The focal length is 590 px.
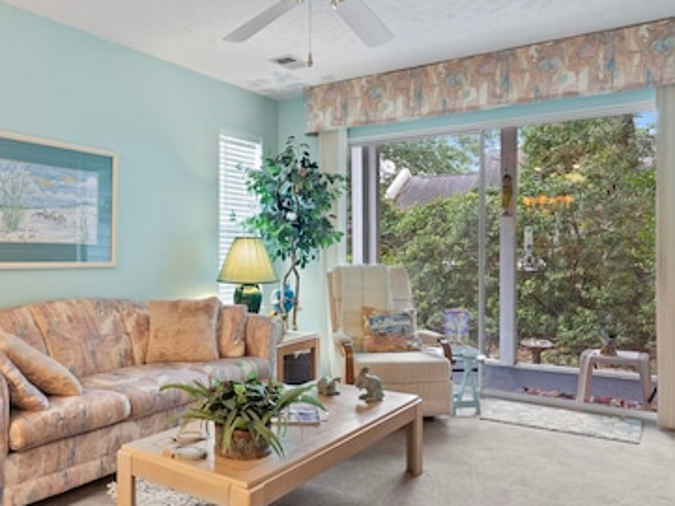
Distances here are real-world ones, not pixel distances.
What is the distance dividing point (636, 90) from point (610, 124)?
1.06 ft

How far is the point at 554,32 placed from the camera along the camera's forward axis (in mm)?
4323

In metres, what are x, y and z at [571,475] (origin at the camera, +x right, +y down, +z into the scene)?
(1.24, 1.20, 3.29)

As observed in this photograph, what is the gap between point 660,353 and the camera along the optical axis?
14.0ft

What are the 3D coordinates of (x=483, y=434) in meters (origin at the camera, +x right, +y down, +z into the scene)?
(0.94, 1.20, 3.98)

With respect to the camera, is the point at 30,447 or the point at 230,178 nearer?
the point at 30,447

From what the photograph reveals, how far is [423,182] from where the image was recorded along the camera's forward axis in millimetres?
5459

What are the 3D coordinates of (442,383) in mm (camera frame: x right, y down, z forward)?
(692, 892, 4084)

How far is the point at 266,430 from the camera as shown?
6.90 ft

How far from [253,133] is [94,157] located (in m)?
1.88

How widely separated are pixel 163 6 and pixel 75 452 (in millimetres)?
2592

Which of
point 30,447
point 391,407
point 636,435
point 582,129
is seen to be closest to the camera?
point 30,447

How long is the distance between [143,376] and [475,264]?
3.00 metres

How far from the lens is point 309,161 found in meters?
5.26

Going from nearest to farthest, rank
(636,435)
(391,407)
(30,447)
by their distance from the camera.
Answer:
(30,447), (391,407), (636,435)

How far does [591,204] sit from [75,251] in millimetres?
3773

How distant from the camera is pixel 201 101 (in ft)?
16.1

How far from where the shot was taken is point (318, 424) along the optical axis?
261 cm

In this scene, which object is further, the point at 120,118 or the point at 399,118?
the point at 399,118

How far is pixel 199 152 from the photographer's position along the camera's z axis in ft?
16.0

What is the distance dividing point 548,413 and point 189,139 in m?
3.48

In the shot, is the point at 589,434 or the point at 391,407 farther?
the point at 589,434

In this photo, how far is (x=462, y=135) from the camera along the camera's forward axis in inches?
207
